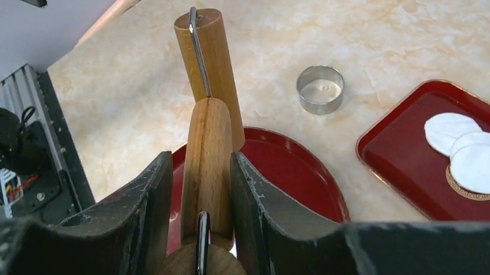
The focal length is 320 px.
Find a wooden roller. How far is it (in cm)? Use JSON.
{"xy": [209, 23], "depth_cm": 17.9}
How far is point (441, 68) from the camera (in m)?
0.459
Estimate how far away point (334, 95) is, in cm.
49.1
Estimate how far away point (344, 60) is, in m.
0.517
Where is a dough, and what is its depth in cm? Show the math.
Pixel: (483, 168)
Endpoints: (484, 145), (484, 193)
Size in the image = 193 - 145 = 48 px
Actual size: about 5.8 cm
Depth = focal length * actual size / size in the image = 320 * 5.8 / 48 = 38.7 cm
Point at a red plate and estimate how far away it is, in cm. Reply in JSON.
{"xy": [409, 165], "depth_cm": 40.8}
